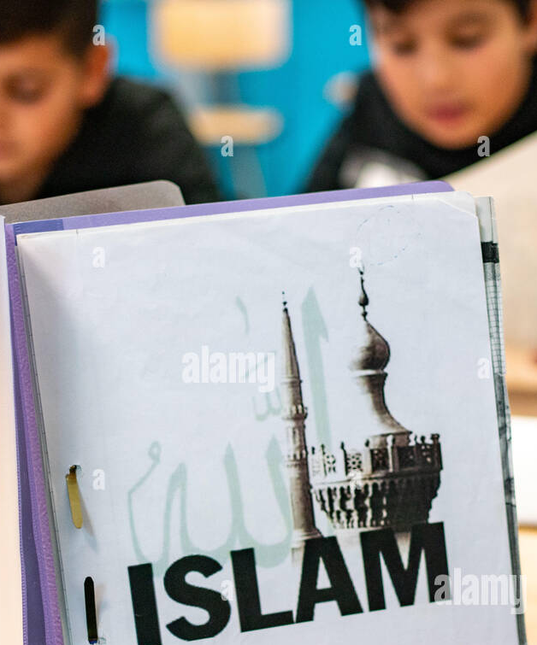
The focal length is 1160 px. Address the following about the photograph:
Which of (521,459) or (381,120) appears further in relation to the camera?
(381,120)

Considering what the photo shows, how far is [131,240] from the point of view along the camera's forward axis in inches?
24.2

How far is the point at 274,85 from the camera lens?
5405mm

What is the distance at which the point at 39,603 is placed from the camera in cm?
59

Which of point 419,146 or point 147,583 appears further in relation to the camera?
point 419,146

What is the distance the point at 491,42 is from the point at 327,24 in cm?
355

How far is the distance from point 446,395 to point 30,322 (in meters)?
0.24

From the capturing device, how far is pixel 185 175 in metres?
1.96

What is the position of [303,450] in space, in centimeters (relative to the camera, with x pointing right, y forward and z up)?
(2, 64, -7)

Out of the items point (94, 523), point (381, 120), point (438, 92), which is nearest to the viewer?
point (94, 523)

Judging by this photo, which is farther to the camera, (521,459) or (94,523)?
(521,459)

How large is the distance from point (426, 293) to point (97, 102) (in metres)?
1.43

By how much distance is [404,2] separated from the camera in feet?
5.73

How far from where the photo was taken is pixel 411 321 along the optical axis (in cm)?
66

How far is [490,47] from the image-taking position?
71.4 inches

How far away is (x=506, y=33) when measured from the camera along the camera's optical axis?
1.83 metres

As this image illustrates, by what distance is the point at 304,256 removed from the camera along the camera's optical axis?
65 centimetres

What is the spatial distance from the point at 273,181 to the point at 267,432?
494cm

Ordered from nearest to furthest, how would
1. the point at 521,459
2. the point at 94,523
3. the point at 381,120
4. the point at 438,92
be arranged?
the point at 94,523
the point at 521,459
the point at 438,92
the point at 381,120

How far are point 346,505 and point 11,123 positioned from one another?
1.25 meters

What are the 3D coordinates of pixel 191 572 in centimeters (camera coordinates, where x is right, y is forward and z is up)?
(-4, 62, -13)

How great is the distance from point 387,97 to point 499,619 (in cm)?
160

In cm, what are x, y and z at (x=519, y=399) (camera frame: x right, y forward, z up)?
(31, 146, -10)
